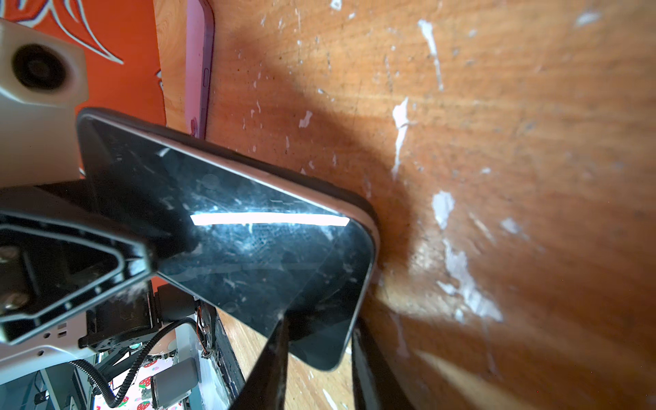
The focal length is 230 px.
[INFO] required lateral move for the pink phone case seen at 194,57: Left.
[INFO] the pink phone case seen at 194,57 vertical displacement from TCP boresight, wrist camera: 4 in up.
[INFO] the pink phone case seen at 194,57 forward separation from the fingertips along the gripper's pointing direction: 8 in.
